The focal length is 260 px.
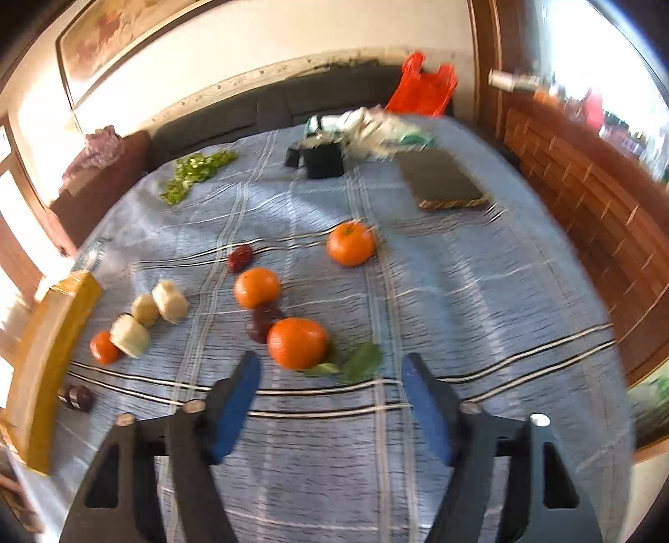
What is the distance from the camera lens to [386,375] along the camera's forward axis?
150 mm

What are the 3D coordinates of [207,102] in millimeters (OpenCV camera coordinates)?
(-815, -1236, 1221)

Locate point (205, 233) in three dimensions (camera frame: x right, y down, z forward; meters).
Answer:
(-0.158, -0.070, 0.293)

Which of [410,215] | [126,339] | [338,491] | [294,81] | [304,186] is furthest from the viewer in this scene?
[294,81]

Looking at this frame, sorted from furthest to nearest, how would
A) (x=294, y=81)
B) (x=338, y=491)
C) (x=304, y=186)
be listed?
(x=294, y=81) → (x=304, y=186) → (x=338, y=491)

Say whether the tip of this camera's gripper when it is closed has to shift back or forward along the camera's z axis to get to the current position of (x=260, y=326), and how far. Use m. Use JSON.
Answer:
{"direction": "forward", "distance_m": 0.045}

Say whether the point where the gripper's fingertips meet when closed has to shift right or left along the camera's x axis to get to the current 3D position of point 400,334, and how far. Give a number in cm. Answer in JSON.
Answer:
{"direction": "right", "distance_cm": 4.6}

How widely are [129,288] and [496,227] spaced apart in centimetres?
43.2

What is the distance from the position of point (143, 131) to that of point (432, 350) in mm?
2187

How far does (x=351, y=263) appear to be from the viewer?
20.9cm

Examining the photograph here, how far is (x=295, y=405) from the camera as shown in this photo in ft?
0.498

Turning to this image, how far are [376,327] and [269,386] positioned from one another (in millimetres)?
85

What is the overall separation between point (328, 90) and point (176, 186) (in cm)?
110.3

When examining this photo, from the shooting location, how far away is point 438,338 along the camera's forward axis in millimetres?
158

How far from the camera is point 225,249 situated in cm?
26.6

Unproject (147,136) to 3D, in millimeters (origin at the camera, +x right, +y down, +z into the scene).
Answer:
(-1361, -1131, 1293)

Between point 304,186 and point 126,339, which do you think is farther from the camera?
point 304,186

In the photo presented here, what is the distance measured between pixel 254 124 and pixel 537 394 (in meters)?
1.564

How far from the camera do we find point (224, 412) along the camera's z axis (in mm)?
72

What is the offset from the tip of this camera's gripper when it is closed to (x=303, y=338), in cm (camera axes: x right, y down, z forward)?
(-1.7, -0.7, 2.2)

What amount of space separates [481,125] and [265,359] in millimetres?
1607

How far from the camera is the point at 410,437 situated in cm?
12.1

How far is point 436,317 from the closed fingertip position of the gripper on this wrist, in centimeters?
8.4

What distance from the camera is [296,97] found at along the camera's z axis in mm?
1099

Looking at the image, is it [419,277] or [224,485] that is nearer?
[224,485]

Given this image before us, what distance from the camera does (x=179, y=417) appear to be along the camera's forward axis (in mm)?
66

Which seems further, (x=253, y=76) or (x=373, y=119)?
(x=253, y=76)
